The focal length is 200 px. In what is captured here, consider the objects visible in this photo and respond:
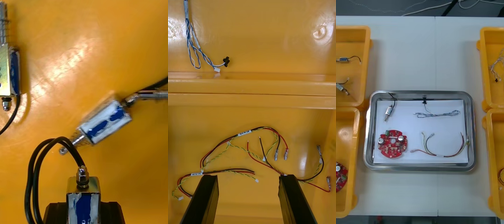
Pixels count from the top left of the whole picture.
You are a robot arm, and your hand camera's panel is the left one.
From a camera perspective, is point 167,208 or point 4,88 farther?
point 167,208

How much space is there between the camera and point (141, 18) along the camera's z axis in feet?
0.354

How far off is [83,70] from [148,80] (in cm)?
3.9

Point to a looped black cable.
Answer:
[34, 185]

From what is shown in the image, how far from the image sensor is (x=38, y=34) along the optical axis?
0.118 metres

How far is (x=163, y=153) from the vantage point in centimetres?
12.5

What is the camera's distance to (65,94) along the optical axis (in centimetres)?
12.4

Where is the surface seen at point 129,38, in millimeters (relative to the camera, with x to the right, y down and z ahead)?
(26, -41, 111)

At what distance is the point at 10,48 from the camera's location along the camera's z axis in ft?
0.366

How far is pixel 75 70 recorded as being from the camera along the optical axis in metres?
0.120

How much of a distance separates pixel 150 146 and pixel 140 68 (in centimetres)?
5.0

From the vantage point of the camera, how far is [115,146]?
0.128m

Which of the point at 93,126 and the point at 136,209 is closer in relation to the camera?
the point at 93,126

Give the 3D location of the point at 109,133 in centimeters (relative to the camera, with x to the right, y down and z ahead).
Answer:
(1.5, 1.3, 11.3)

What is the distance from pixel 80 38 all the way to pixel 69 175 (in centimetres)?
9.2

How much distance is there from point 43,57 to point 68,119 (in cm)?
4.2

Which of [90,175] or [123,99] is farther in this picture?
[90,175]

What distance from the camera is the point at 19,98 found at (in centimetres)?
12.7
